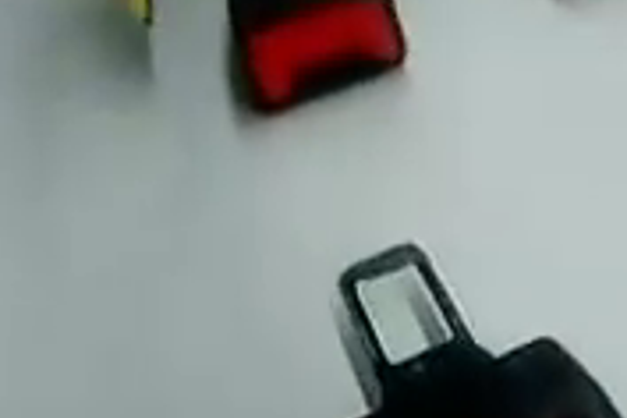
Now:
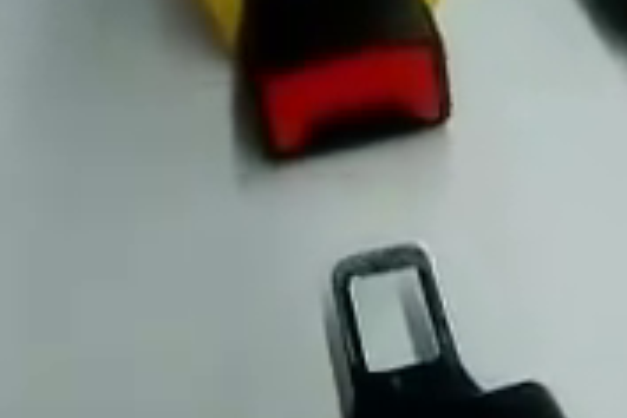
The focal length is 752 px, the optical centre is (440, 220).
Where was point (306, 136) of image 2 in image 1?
[289, 84]
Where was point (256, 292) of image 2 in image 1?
[265, 220]
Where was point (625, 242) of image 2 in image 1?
[568, 132]
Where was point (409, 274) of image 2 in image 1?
moved
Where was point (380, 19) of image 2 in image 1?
out of view
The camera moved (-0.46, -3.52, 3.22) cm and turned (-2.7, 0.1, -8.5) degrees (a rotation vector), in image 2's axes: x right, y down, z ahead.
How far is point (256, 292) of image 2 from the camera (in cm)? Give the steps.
Match in image 1: (265, 220)
Lens distortion: small
Without the rotation = (265, 220) rotated by (2.7, -0.1, 8.5) degrees = (268, 159)
Parallax in y = 159 - 292 = -133 px
Pixels from centre = 159 - 220 = -61 px
Depth = (focal length · move down - pixels from centre · move ahead) / parallax = (752 · (-3.52) - (-61) · 3.22) / (-133) = (-2647.04 - (-196.42)) / (-133) = -2450.62 / (-133) = 18.4 cm
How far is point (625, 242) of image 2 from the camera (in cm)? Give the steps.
Match in image 1: (568, 132)
Lens distortion: small
Without the rotation = (568, 132) rotated by (2.7, -0.1, 8.5) degrees = (582, 116)
Parallax in y = 116 - 242 = -126 px
Pixels from centre = 116 - 220 = -104 px
Depth = (focal length · move down - pixels from centre · move ahead) / parallax = (752 · (-3.52) - (-104) · 3.22) / (-126) = (-2647.04 - (-334.88)) / (-126) = -2312.16 / (-126) = 18.4 cm
